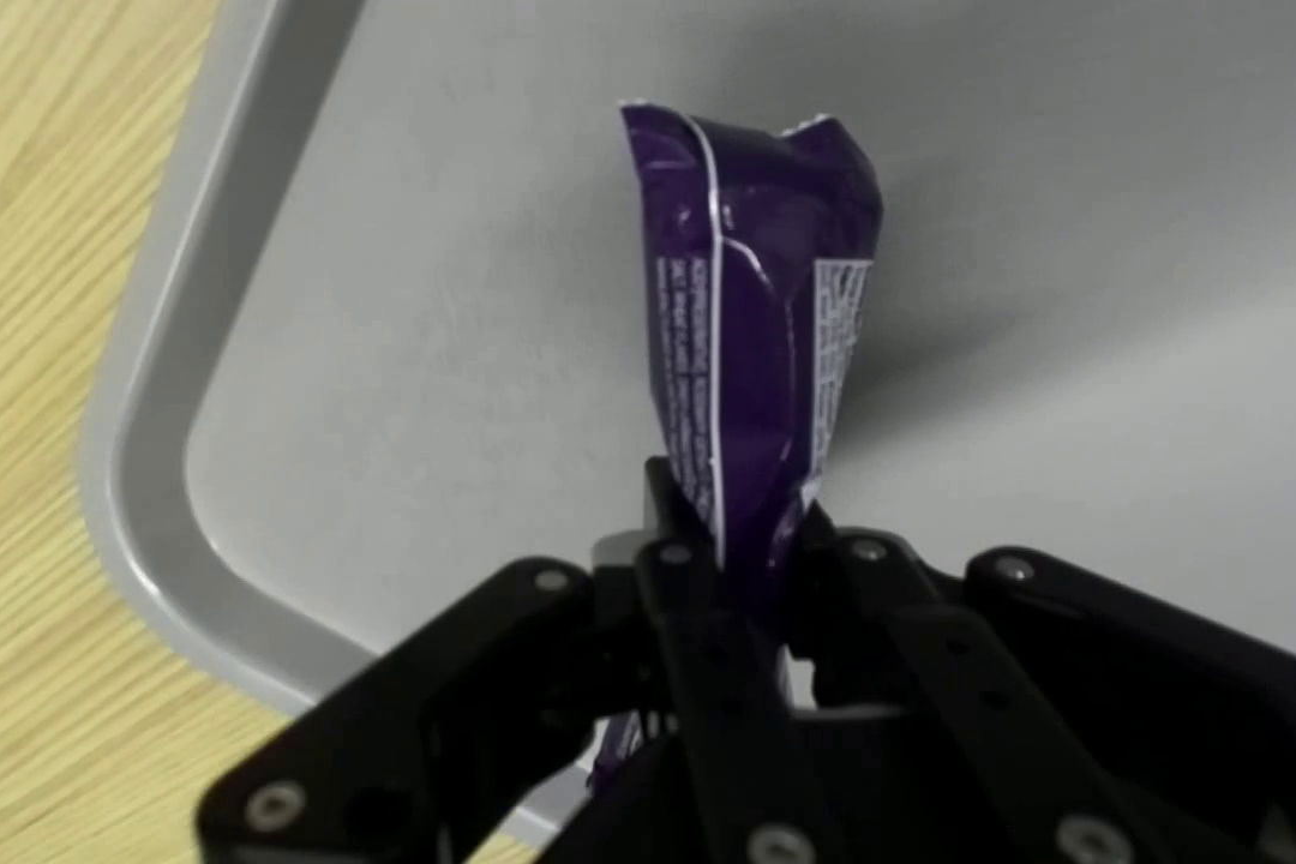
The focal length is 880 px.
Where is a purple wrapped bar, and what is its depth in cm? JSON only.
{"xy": [762, 311], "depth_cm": 12.3}
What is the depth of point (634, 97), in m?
0.18
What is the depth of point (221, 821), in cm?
8.0
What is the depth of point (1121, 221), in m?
0.17
